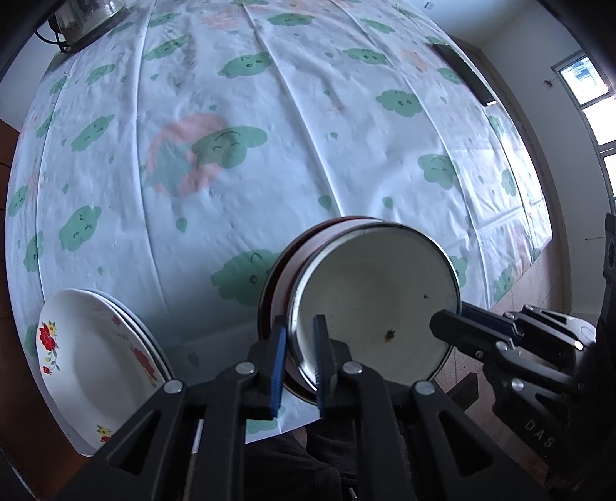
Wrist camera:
- Give me the depth of the cloud-print cloth seen at (270, 135). Answer in cm. Digits only.
= 19.5
- Not the pixel distance, the real one: how far is point (114, 273) from the cloud-print cloth seen at (270, 135) (cm)? Digits only.
= 19.4
- depth from camera for point (337, 81)
Answer in cm. Digits only.
= 20.9
- Length of the straight line joining point (170, 144) and point (293, 80) (cm)? Digits only.
= 14.6
- What depth would a depth sensor at the camera report for point (293, 80) (cm)? Digits only.
= 20.1
- From this vantage point, how far off is point (170, 144) (cm)? Digits only.
= 18.0
